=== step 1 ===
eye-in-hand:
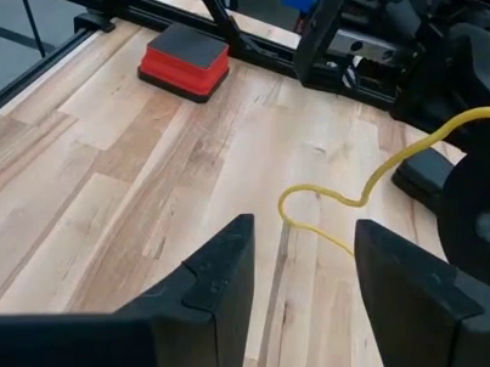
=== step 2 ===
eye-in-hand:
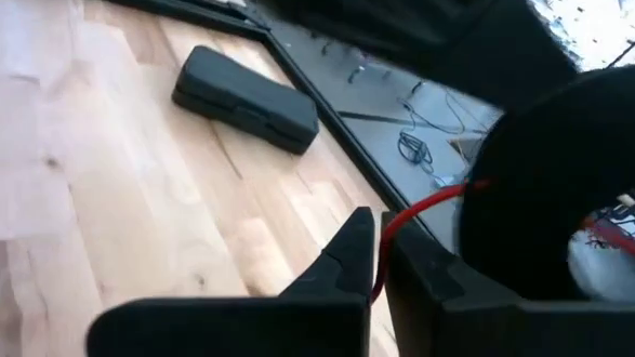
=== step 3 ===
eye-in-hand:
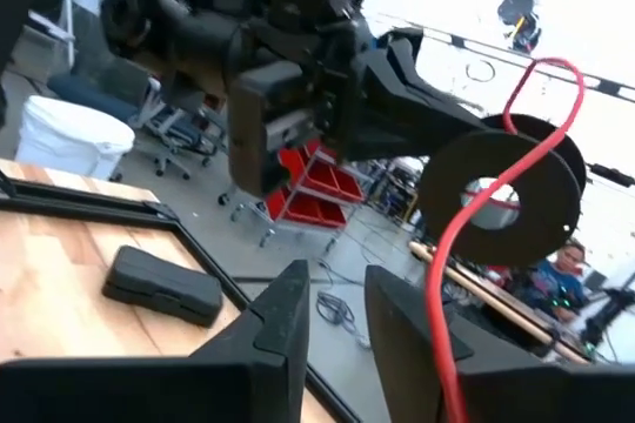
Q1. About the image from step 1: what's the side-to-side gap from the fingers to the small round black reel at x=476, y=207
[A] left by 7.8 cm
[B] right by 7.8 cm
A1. B

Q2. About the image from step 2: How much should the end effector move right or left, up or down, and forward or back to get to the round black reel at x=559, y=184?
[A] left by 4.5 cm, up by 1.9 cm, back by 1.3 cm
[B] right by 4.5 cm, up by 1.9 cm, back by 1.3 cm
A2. B

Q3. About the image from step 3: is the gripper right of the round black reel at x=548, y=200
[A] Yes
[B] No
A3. B

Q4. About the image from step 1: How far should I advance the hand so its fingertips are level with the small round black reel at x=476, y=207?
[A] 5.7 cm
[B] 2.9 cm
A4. A

